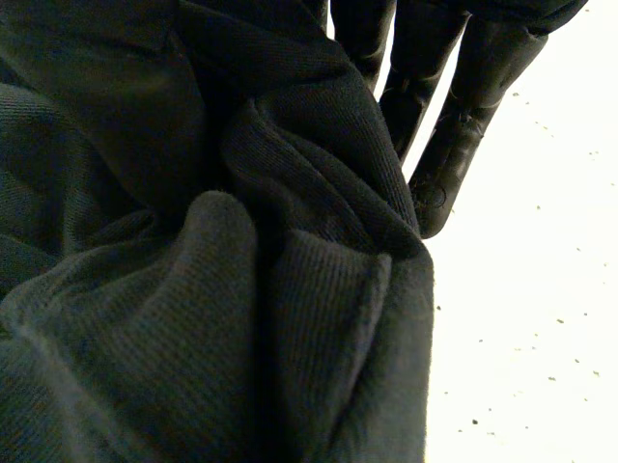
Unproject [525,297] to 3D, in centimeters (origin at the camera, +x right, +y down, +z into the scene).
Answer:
(28.2, 8.9, 48.4)

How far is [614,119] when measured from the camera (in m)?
0.583

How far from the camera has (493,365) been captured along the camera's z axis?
0.454 metres

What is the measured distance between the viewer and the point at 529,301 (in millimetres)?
482

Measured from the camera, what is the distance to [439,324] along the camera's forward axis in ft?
1.558

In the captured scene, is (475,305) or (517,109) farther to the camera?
(517,109)

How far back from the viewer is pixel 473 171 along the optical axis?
0.559 meters

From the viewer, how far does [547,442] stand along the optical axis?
420mm

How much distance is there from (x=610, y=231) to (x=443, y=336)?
0.283 m

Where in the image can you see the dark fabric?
(193, 241)

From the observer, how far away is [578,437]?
1.381 ft

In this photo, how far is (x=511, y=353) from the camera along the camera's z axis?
1.503 feet

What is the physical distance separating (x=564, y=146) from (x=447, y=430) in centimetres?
44.6

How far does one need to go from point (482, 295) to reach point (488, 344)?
0.201ft

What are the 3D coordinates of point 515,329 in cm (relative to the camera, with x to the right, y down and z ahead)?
(26.0, 12.6, 46.9)

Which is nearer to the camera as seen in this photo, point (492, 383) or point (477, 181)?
point (492, 383)

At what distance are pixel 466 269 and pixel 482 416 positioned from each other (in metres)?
0.176
